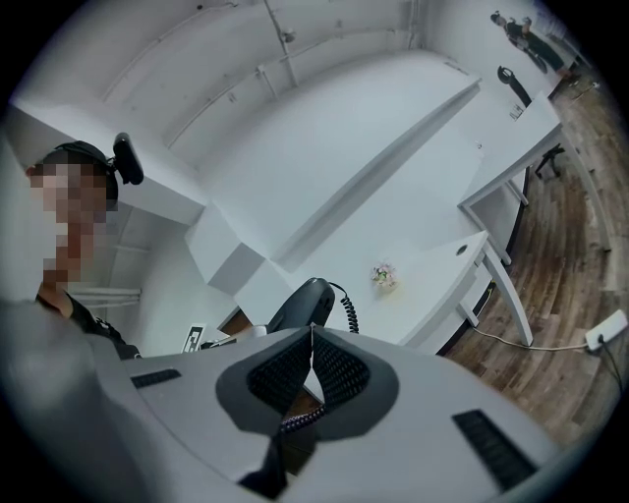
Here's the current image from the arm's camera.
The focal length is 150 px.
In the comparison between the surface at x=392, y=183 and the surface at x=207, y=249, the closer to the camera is the surface at x=207, y=249.
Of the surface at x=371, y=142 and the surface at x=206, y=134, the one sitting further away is the surface at x=206, y=134.
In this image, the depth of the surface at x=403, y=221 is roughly 98.9 centimetres.
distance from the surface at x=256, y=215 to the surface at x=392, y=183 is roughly 109.4 centimetres
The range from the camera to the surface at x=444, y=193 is 93.2 centimetres.
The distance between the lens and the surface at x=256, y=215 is 105.6 centimetres.
